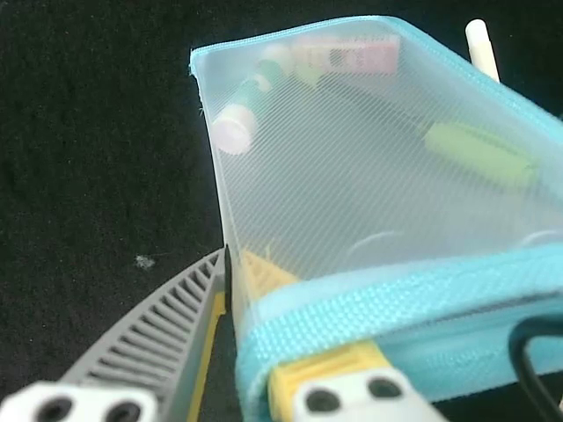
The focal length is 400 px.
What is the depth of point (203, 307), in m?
0.106
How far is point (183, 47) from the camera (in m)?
0.339
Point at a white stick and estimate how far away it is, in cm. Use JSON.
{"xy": [480, 42], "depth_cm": 31.4}
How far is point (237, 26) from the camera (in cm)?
34.0
